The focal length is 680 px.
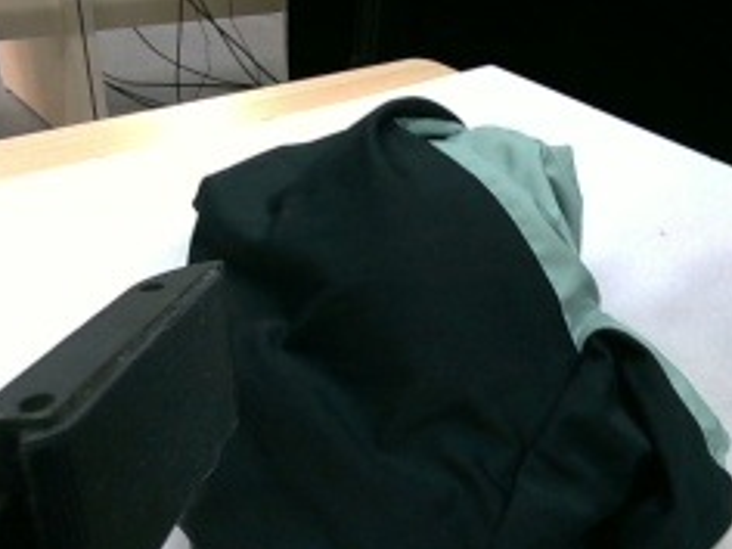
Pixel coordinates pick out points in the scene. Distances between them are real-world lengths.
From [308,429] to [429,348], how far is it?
0.044 metres

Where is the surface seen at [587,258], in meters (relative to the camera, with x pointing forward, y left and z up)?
(0.410, -0.140, 0.010)

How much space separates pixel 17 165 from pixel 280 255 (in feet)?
1.101

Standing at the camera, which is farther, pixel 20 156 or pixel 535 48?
pixel 535 48

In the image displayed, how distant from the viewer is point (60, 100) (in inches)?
71.96

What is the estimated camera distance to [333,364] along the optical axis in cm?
21.9

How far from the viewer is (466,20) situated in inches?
53.66

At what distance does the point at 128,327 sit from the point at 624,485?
172mm

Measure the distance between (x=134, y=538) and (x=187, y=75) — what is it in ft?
7.536

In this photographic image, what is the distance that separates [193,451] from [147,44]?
2.371 metres

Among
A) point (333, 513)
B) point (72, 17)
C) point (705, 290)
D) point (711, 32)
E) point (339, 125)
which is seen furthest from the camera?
point (72, 17)

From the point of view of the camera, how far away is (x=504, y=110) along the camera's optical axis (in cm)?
59.8

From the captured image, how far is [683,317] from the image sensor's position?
1.203ft

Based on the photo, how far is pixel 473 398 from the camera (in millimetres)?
201

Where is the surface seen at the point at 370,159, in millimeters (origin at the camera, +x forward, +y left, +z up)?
(246, -3, 42)

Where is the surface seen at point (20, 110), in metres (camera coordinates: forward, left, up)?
(2.057, 0.967, 0.471)

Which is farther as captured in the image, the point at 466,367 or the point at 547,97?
the point at 547,97

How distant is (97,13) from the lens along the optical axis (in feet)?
5.447

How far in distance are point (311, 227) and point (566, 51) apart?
112.2cm

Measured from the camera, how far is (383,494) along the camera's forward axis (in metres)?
0.198

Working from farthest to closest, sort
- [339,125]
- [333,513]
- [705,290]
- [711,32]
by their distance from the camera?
[711,32]
[339,125]
[705,290]
[333,513]

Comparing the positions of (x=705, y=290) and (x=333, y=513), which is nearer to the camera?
(x=333, y=513)

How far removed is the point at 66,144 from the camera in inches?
20.86
